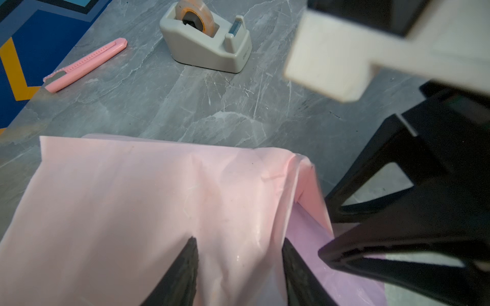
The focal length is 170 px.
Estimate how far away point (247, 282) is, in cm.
8.5
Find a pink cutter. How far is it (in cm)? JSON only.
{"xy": [101, 55], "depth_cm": 28.5}
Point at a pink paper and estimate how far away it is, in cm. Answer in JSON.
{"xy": [120, 196], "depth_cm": 11.5}
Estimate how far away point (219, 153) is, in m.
0.117
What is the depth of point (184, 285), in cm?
7.1
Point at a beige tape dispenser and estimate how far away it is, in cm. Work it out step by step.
Pixel: (208, 42)
Edge pixels: (159, 25), (251, 43)
Apparent span = sqrt((251 - 159)^2 + (43 - 25)^2) = 94 px
True span ≈ 12.1 cm
Distance = focal length * true span / apparent span = 170 * 12.1 / 94 = 21.9 cm
